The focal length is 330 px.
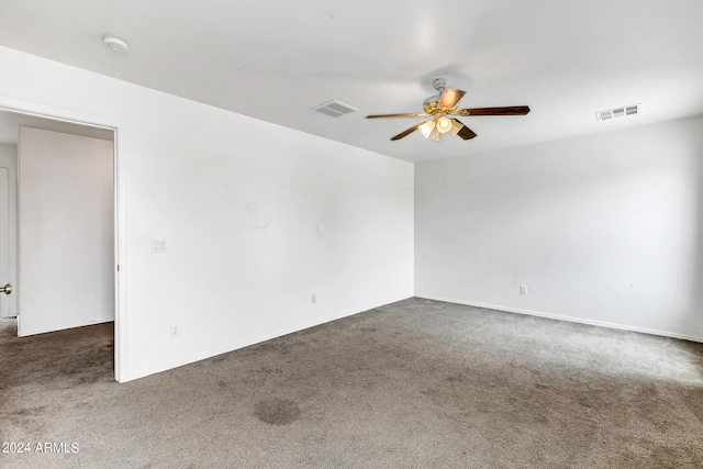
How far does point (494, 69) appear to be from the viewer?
260cm

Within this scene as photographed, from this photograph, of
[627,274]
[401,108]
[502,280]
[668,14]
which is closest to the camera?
[668,14]

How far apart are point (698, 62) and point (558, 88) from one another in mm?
894

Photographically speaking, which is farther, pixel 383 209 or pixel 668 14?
pixel 383 209

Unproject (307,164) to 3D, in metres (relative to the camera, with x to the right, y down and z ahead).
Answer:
(-0.59, -0.93, 4.35)

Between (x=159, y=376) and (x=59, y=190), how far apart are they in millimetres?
3170

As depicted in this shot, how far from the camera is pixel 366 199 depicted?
5262mm

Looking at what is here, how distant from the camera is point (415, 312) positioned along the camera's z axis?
512 cm

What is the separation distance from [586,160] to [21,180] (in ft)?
23.9

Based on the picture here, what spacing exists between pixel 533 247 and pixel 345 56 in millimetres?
4014

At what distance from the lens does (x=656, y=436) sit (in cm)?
206

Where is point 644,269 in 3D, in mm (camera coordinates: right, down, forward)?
(3622, 435, 4086)

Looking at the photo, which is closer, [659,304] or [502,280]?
[659,304]

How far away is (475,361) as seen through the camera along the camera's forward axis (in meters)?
3.24

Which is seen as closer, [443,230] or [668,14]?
[668,14]

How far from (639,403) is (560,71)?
2.61m

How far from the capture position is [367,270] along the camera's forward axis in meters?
5.30

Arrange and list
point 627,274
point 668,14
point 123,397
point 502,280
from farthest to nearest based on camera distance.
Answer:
point 502,280 > point 627,274 > point 123,397 > point 668,14

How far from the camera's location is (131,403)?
7.97 feet

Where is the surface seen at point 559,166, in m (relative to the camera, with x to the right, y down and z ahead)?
(2.94, -0.96, 4.66)

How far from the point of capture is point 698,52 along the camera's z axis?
235cm

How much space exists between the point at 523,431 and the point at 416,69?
8.75 ft

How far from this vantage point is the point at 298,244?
4254 millimetres
